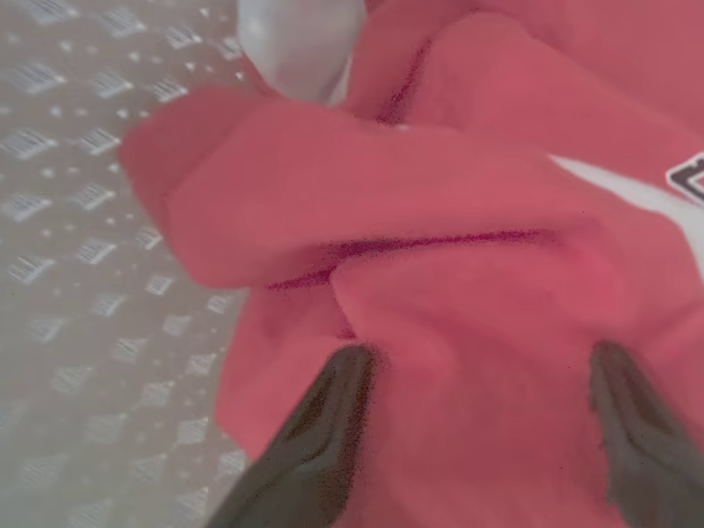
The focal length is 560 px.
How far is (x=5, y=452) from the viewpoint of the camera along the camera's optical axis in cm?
12.9

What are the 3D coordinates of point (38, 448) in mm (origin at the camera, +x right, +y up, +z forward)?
(-65, -39, 133)

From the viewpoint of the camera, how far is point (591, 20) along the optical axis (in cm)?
15.1

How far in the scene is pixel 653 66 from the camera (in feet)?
0.494

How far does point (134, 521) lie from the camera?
0.138m

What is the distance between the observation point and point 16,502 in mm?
128

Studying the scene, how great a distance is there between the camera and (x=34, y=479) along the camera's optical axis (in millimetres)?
131

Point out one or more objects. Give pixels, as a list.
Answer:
- red clothing [569,127]

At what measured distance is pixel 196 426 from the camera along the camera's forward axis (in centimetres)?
15.2

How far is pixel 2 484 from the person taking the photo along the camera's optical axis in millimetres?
127
